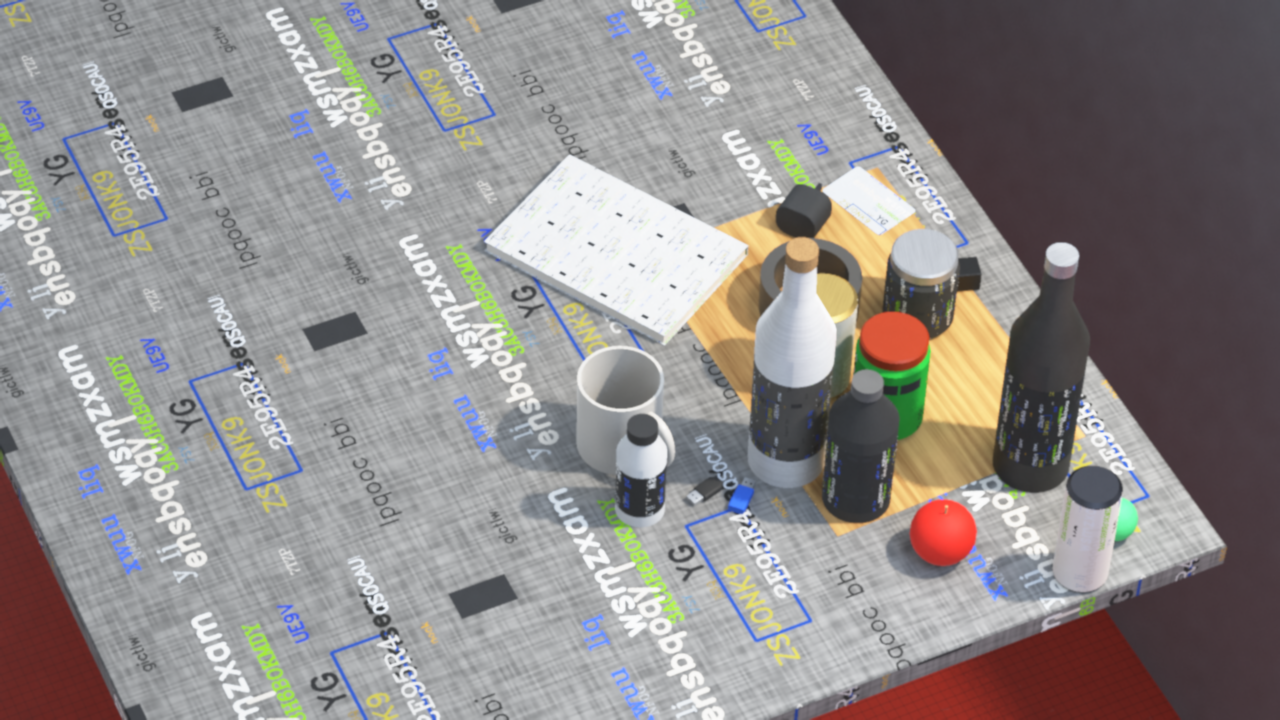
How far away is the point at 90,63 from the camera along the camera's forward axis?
4142mm

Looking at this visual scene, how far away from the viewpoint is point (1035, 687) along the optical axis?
480.0 centimetres

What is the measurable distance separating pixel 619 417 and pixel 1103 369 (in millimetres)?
1103

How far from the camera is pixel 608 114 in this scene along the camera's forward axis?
4108mm

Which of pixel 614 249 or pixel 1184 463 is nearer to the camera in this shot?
pixel 614 249

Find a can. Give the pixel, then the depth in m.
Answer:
(1087, 528), 3.621 m

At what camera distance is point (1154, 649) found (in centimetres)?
478.0

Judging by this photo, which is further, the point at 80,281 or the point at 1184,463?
the point at 1184,463

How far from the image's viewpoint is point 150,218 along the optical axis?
3995 millimetres

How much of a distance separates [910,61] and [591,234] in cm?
104.2

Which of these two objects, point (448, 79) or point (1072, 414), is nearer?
point (1072, 414)

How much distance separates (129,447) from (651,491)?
52.0 centimetres

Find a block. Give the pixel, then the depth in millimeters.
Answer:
(969,274), 3933 millimeters

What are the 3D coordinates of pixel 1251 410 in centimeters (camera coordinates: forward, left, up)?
(432.1, -68.2, -5.6)

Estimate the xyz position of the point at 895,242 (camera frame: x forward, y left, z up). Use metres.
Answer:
(3.863, -0.255, 0.117)

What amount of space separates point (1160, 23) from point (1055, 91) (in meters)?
0.320

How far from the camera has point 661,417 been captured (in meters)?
3.767

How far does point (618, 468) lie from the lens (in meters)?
3.694

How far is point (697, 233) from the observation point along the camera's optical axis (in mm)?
3976
